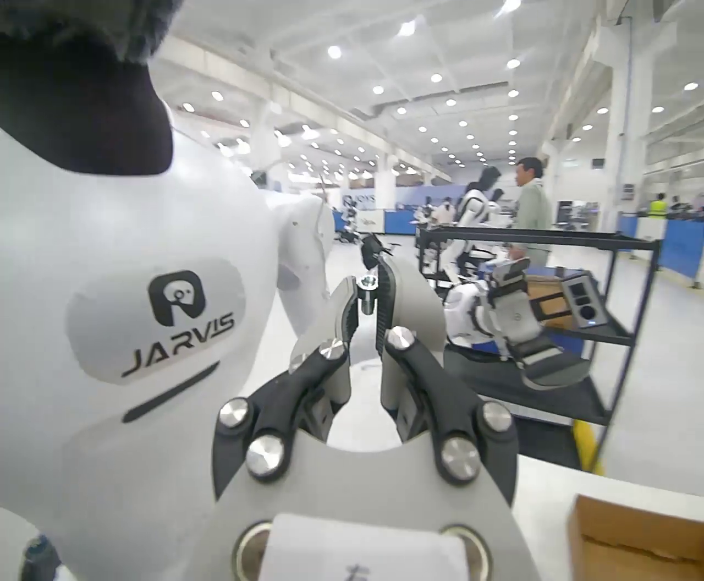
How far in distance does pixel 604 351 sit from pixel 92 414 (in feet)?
11.045

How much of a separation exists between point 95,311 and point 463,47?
225.49 inches

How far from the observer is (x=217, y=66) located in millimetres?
3933

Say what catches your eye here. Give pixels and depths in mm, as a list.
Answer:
- bolt [367,297]: 121 mm

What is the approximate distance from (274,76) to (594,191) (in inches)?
276.02

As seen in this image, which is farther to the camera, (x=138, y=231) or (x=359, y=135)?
(x=359, y=135)

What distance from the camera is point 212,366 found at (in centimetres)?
19.5

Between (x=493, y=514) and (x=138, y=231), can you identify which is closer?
(x=493, y=514)

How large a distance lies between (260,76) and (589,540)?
610.1cm

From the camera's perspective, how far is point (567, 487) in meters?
0.485

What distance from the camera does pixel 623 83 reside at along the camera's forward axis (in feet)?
12.155

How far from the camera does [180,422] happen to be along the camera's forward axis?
18.7 centimetres

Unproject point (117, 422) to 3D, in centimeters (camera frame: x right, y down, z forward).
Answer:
(-14.5, 9.0, 14.3)

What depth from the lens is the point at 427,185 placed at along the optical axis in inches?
265.72

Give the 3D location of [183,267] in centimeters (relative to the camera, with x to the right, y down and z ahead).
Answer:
(-11.1, -0.4, 16.2)

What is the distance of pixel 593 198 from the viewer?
567.3cm

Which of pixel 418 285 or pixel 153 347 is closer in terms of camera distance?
pixel 418 285

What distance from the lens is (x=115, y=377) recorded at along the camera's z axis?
0.131 m
